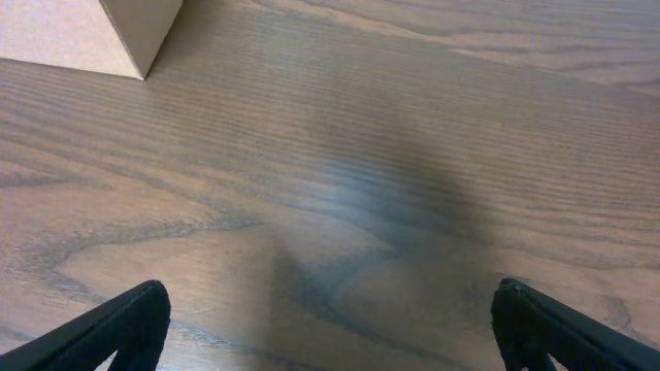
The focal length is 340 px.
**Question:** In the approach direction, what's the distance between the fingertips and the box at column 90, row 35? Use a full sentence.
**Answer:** The forward offset of the box at column 90, row 35 from the gripper's fingertips along the tool axis is 14.7 centimeters.

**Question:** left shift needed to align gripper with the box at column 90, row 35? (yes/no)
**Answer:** yes

